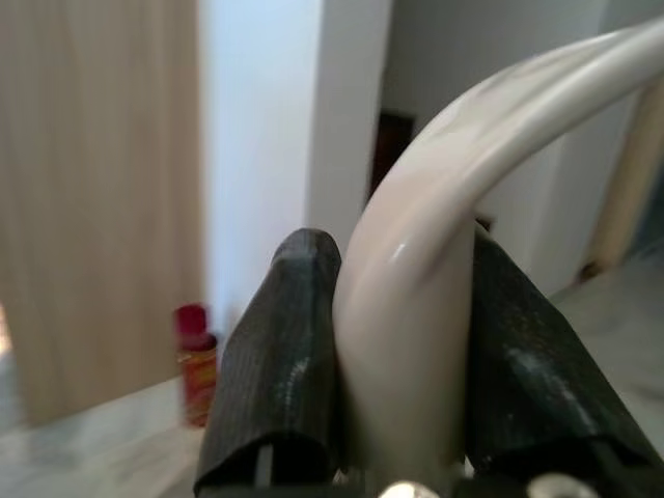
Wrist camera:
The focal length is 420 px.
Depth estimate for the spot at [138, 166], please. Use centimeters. 92.7 cm.
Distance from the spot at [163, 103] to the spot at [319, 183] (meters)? 0.419 m.
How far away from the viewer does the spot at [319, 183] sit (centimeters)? 77.0 cm.
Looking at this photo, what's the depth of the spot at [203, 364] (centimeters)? 94.6 cm.
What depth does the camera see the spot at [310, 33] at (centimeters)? 69.6 cm.
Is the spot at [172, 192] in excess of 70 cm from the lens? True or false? True.
